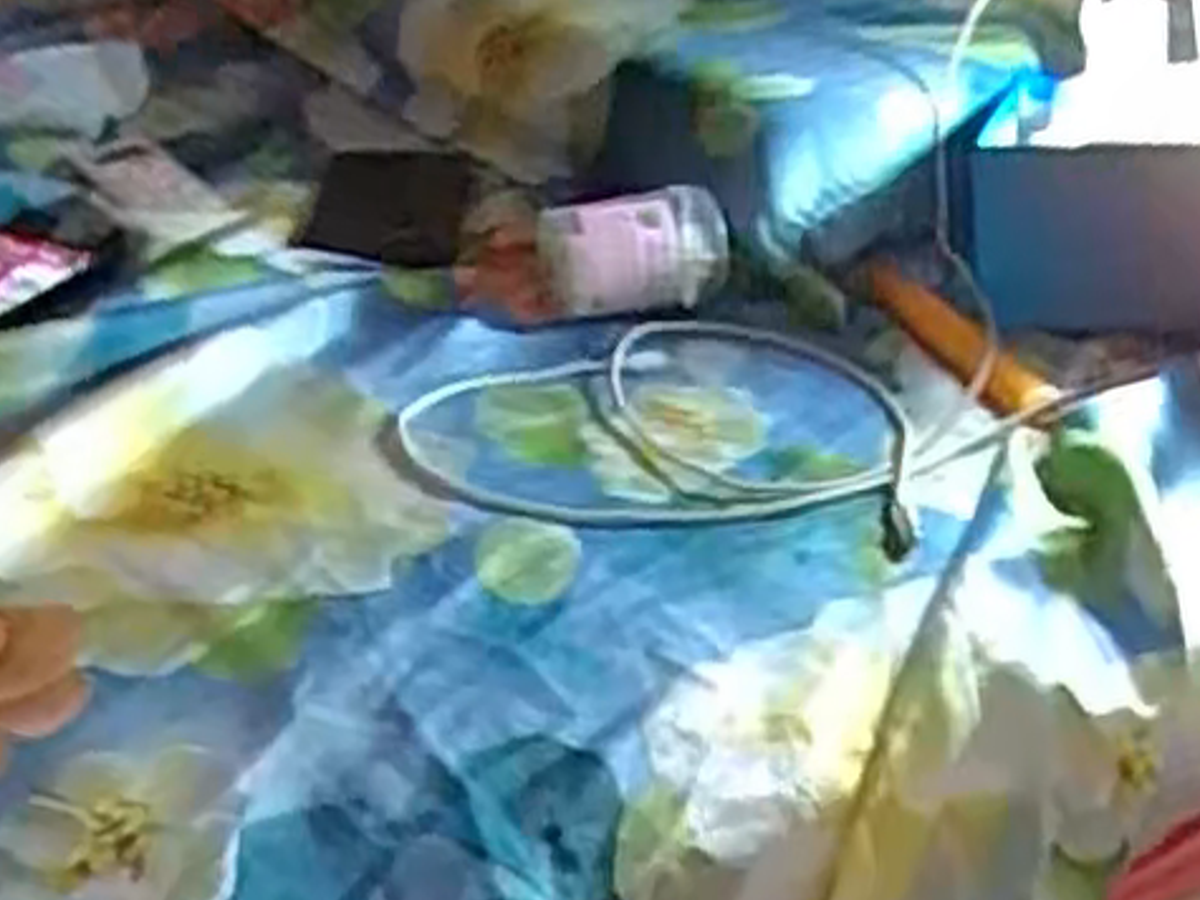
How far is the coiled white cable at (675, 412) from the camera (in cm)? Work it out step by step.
Endpoints: (391, 415), (911, 471)
True size ≈ 22.5 cm
Size in the image = √((911 - 391)² + (471 - 415)²) = 523 px
Focal length ≈ 1680 px
Distance from the camera = focal length × true size / size in the image = 1680 × 22.5 / 523 = 72.3 cm
